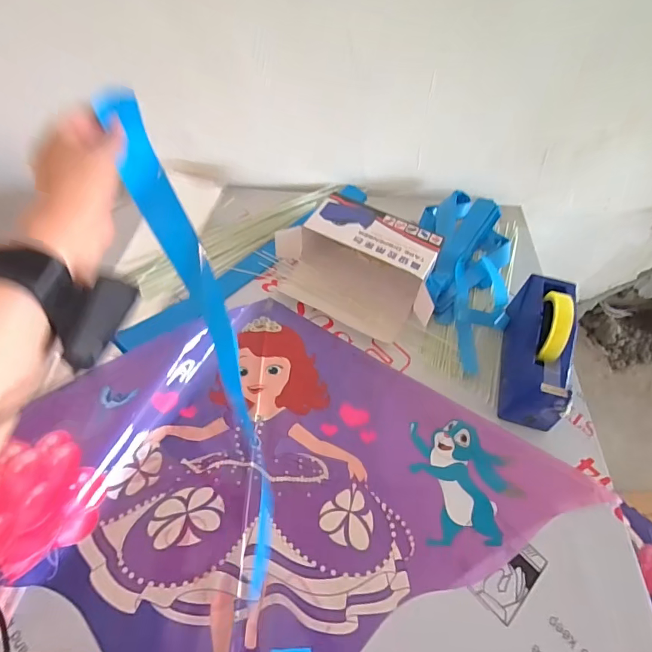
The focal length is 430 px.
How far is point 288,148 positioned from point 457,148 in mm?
318

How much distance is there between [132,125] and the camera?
39.5cm

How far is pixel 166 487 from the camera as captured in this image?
532 millimetres

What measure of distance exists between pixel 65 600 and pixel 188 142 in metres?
0.72

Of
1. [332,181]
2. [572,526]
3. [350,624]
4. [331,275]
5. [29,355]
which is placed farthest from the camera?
[332,181]

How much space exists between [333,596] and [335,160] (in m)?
0.71

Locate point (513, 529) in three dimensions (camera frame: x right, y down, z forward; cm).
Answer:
(22.9, 24.8, 52.7)

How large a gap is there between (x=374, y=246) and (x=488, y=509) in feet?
1.30

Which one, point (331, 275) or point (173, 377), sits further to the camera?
point (331, 275)

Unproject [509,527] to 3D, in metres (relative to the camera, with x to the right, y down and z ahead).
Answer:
(0.225, 0.246, 0.528)

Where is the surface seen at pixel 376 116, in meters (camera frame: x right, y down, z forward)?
(0.091, -0.379, 0.781)

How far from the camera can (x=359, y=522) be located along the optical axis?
523 mm

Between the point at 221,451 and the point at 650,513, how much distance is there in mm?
840

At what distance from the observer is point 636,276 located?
1.07m

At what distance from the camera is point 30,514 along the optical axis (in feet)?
1.57

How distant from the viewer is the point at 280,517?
521 mm

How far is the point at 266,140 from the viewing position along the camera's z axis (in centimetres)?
82.9

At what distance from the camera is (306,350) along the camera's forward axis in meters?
0.65

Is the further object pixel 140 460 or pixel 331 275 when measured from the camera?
pixel 331 275

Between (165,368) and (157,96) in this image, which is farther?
(157,96)

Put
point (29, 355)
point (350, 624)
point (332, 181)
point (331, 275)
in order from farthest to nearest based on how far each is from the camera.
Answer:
point (332, 181) → point (331, 275) → point (350, 624) → point (29, 355)

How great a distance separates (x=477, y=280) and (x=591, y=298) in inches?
23.15

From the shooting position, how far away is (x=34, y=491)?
0.50m
